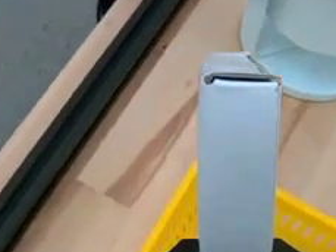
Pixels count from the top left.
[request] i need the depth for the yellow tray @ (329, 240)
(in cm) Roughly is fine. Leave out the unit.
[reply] 24
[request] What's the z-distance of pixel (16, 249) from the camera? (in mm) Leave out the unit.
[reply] 281
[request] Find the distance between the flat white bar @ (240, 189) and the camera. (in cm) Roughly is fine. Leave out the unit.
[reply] 9
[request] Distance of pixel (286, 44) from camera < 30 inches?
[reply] Yes.
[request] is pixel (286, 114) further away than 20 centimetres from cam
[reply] Yes.
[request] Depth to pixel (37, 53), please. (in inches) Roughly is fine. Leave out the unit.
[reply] 51
